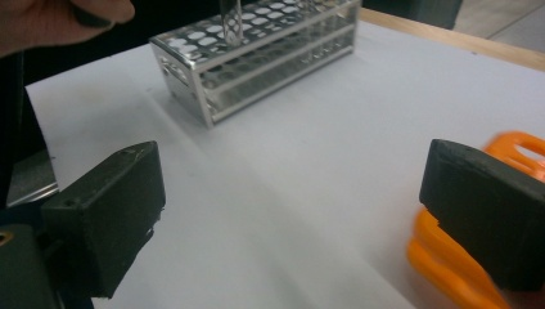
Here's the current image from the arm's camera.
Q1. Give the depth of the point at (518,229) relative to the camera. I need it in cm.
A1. 6.2 centimeters

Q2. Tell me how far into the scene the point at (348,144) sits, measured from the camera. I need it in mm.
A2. 271 millimeters

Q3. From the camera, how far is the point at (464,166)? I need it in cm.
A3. 7.3 centimeters

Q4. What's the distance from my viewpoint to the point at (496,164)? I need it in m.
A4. 0.070 meters

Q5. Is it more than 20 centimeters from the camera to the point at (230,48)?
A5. yes

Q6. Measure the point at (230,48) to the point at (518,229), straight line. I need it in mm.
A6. 266 millimeters

